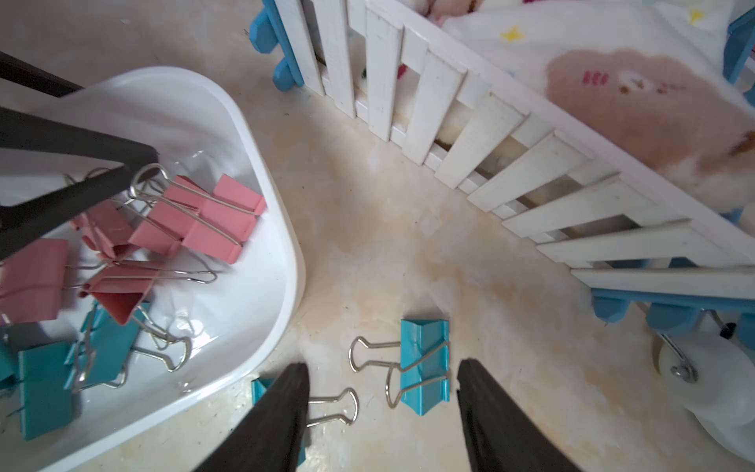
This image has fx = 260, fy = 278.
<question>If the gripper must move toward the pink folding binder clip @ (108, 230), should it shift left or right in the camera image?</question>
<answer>left</answer>
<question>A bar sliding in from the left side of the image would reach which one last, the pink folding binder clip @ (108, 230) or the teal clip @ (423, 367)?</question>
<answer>the teal clip</answer>
